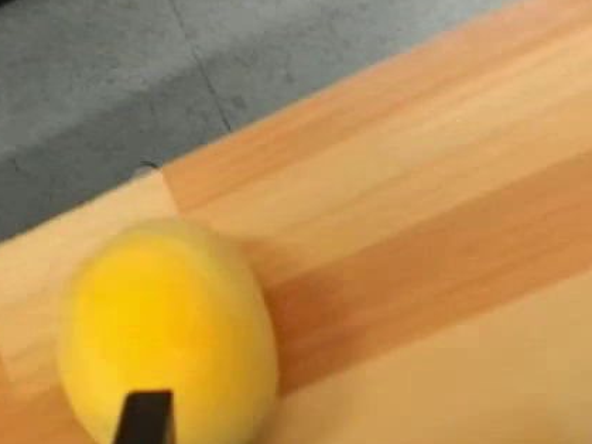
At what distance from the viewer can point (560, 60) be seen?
28.9 centimetres

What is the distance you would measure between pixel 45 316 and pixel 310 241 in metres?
0.09

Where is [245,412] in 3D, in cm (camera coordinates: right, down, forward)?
(-1.4, 5.1, 27.6)

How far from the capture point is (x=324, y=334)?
0.983 feet

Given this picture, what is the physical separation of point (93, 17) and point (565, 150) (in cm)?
68.6

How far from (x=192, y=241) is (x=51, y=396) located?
7.5 centimetres

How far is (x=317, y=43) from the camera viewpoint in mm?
878

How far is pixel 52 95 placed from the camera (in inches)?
35.98

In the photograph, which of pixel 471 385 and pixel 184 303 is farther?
pixel 471 385

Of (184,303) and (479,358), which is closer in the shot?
(184,303)

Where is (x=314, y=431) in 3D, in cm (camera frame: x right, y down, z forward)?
(0.5, 6.2, 30.0)

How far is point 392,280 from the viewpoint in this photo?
0.973 feet

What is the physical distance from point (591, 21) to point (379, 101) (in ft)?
0.20

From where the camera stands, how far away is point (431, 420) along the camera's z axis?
11.64 inches

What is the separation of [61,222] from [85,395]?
0.204ft

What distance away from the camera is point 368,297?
0.977 ft

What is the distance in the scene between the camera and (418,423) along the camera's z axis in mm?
296

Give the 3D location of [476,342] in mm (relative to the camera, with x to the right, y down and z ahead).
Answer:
(51, 35, 293)

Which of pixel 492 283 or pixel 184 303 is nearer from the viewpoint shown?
pixel 184 303

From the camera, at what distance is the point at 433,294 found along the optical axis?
29.5 cm
